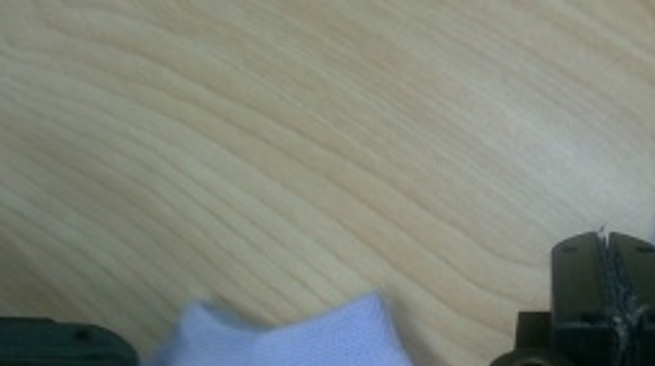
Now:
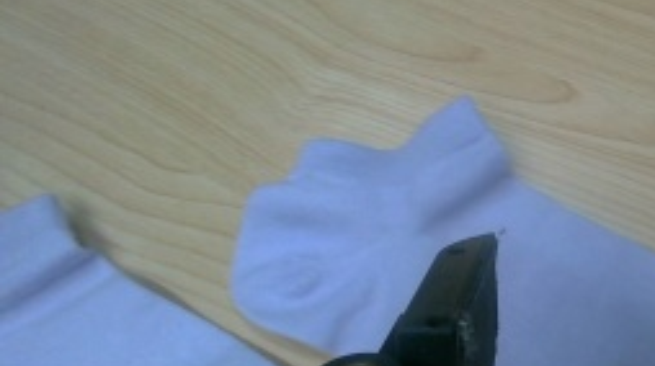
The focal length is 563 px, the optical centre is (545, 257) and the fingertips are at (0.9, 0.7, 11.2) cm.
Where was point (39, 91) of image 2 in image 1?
[337, 132]
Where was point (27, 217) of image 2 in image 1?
[356, 325]
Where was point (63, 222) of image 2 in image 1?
[393, 335]
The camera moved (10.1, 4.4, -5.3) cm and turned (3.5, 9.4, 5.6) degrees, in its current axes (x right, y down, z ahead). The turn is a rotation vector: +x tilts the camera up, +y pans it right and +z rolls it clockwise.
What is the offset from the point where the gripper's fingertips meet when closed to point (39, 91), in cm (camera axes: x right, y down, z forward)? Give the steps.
Match in image 1: (337, 132)
Lens distortion: small
Without the rotation = (337, 132) rotated by (-3.5, -9.4, -5.6) degrees = (217, 186)
Parallax in x = 217 − 39 = 178 px
Pixels from centre = 217 − 545 = -328 px
Depth = (focal length × move right − pixels from centre × move ahead) / parallax = (563 × 10.1 − (-328) × (-5.3)) / 178 = (5686.3 − 1738.4) / 178 = 3947.9 / 178 = 22.2 cm
Right of the camera ≈ -20.2 cm
Down from the camera ≈ -6.6 cm
Offset = (right, down, depth) − fingertips = (-20.2, -6.6, 22.2) − (0.9, 0.7, 11.2) = (-21.1, -7.3, 11.0) cm
Would closing now pinch that exact spot? no
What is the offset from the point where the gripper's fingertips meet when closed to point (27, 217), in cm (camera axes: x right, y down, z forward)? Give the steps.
Match in image 1: (356, 325)
Lens distortion: small
Without the rotation = (356, 325) rotated by (-3.5, -9.4, -5.6) degrees = (254, 391)
Parallax in x = 254 − 27 = 227 px
Pixels from centre = 254 − 545 = -291 px
Depth = (focal length × move right − pixels from centre × move ahead) / parallax = (563 × 10.1 − (-291) × (-5.3)) / 227 = (5686.3 − 1542.3) / 227 = 4144 / 227 = 18.3 cm
Right of the camera ≈ -17.0 cm
Down from the camera ≈ -1.3 cm
Offset = (right, down, depth) − fingertips = (-17.0, -1.3, 18.3) − (0.9, 0.7, 11.2) = (-17.9, -2.0, 7.1) cm
Would closing now pinch that exact spot? no
